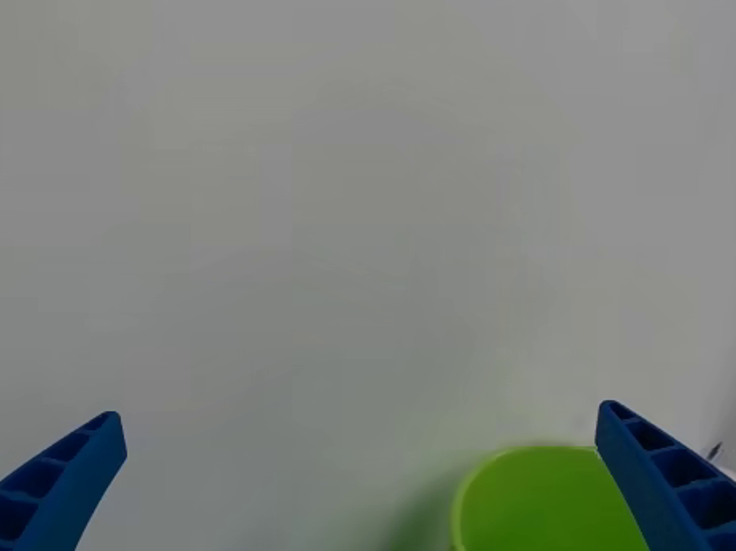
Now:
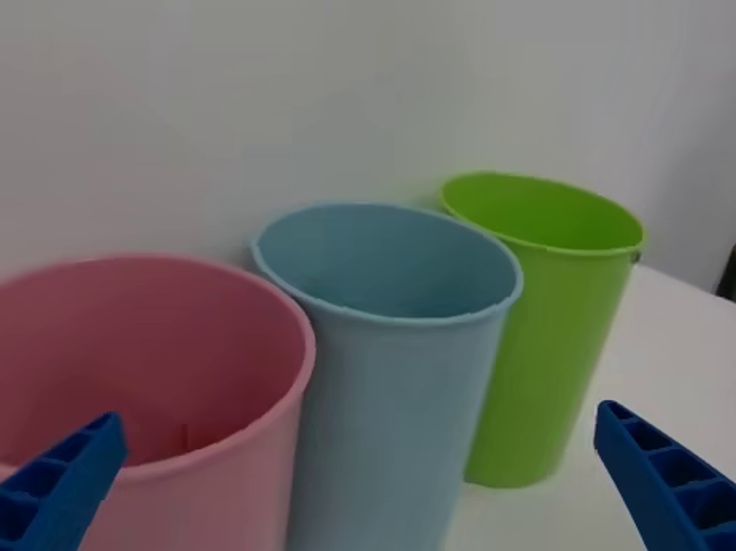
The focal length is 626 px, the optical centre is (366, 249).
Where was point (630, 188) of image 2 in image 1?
[713, 384]
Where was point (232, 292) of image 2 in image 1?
out of view
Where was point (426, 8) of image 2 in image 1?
[444, 232]
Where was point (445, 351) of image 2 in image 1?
out of view
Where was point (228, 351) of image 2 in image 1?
out of view
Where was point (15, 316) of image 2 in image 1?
out of view
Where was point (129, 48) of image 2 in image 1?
out of view
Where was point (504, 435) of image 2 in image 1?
out of view
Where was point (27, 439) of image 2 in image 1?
out of view
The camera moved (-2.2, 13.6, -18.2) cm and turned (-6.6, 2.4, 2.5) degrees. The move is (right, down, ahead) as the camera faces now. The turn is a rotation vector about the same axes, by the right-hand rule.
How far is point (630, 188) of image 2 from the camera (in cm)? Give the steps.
Same point in image 1: (713, 384)
Lens distortion: small
Corrected for the turn = (713, 384) rotated by (6.6, -2.4, -2.5) degrees = (678, 294)
Disparity in y = 294 - 188 = 106 px
Pixels from centre = 294 - 249 = 45 px
Depth = (focal length * move down - pixels from centre * move ahead) / disparity = (626 * 13.6 - 45 * (-18.2)) / 106 = (8513.6 - (-819)) / 106 = 9332.6 / 106 = 88.0 cm
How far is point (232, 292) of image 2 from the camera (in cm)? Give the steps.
Same point in image 1: out of view, so can't triangulate
Depth ~ 33.9 cm
